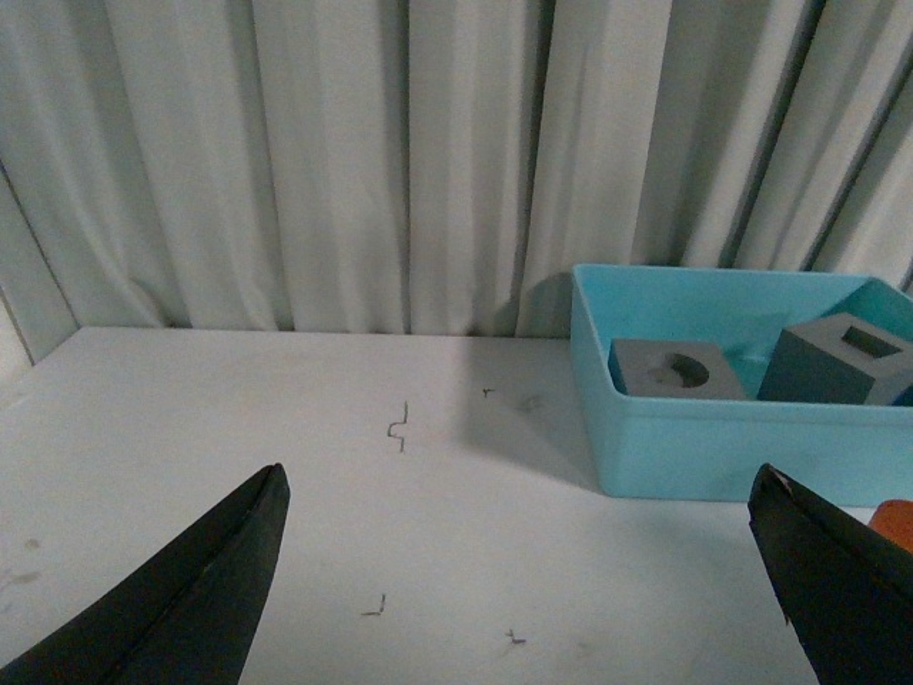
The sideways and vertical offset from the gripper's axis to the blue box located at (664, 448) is 14.3 centimeters to the right and 20.0 centimeters down.
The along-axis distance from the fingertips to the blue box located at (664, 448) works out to 24.6 centimeters.
